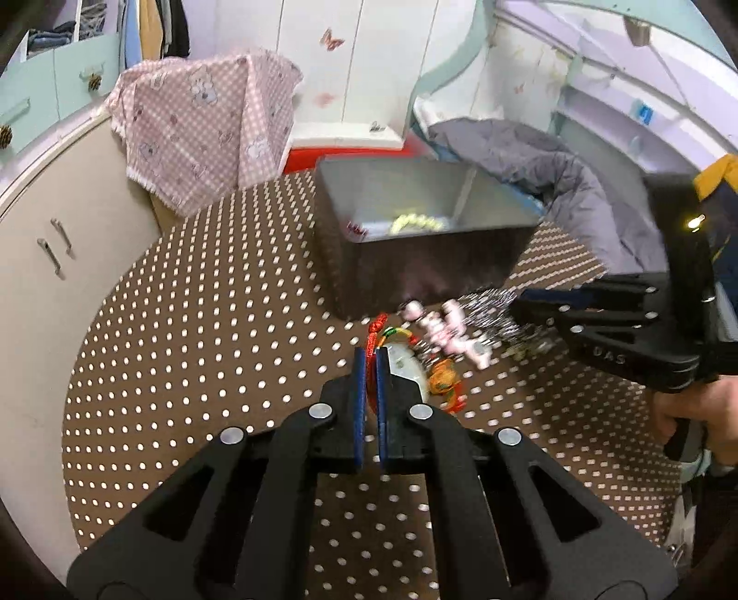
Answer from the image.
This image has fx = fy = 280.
camera depth of pixel (x=220, y=306) (inches) = 6.7
camera distance difference pixel (x=291, y=56) vs pixel (x=149, y=125) (inches) = 18.8
depth diff pixel (x=568, y=285) - pixel (x=432, y=261) (inches) = 3.1
estimated depth of pixel (x=435, y=331) (inches) = 6.9
